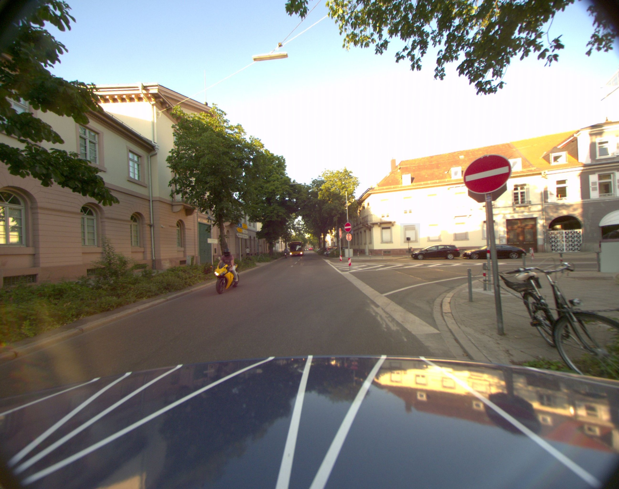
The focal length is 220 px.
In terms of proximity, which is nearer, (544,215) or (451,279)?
(451,279)

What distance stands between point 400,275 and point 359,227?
1006 inches

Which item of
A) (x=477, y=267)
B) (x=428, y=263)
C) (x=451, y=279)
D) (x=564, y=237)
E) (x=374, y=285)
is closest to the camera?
(x=374, y=285)

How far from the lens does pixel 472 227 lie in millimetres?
24449

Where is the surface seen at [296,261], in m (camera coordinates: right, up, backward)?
(-1.74, -1.80, -26.21)

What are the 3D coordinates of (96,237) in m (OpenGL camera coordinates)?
(-12.22, 0.53, -12.40)

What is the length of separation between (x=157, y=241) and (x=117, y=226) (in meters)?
3.02

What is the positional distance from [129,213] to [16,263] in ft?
19.7

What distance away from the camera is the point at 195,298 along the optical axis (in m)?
8.21

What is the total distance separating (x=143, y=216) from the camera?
1547 centimetres

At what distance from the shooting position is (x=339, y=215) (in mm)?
32013

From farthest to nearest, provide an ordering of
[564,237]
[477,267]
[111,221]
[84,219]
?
1. [564,237]
2. [477,267]
3. [111,221]
4. [84,219]

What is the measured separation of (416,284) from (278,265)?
14.7m

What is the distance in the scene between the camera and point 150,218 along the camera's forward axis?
631 inches

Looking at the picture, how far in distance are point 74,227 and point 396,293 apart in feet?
50.6

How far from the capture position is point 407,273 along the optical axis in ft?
39.7

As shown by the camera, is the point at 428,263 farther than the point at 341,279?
Yes

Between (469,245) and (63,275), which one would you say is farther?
(469,245)

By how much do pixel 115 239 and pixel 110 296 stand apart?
834 centimetres

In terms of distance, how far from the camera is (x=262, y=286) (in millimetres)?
9927

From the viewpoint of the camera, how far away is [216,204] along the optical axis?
45.9ft

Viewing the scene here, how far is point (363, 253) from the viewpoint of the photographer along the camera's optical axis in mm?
34290

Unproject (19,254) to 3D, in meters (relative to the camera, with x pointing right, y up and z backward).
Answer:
(-12.00, -0.29, -8.97)
